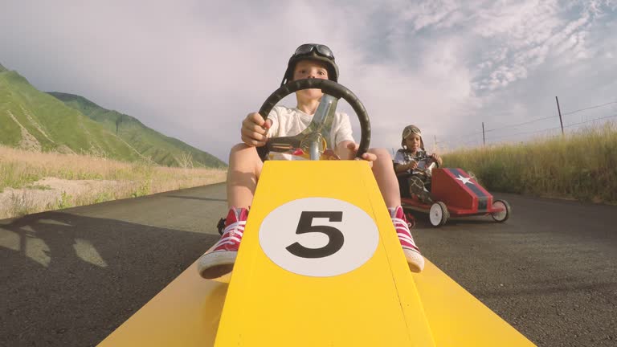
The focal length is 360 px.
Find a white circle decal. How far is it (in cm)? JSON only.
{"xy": [318, 236], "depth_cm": 73.3}
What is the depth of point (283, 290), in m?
0.66
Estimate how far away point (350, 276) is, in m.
0.67
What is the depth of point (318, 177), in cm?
82.6
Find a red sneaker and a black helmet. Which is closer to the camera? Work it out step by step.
Red sneaker: pixel (224, 246), depth ≈ 92.9 cm
Black helmet: pixel (312, 55), depth ≈ 142.1 cm
Depths: 92.9 < 142.1
Answer: red sneaker
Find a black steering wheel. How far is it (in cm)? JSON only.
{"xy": [326, 91], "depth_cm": 109.4}
